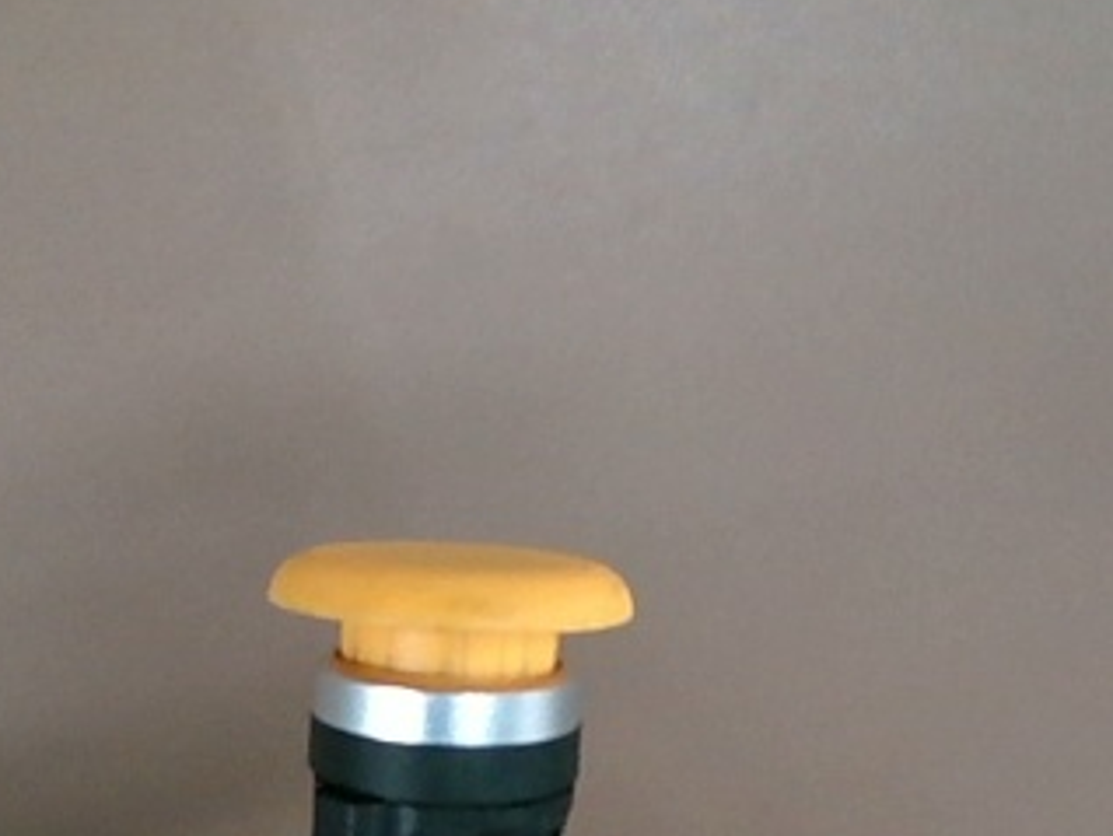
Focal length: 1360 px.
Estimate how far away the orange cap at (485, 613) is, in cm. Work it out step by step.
True span ≈ 3.8 cm
Endpoints: (292, 613), (631, 613)
Span in pixels = 631 - 292 = 339 px
Distance = focal length × true span / span in pixels = 1360 × 3.8 / 339 = 15.2 cm
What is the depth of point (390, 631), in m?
0.15
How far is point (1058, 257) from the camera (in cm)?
47.0
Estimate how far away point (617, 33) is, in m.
0.45
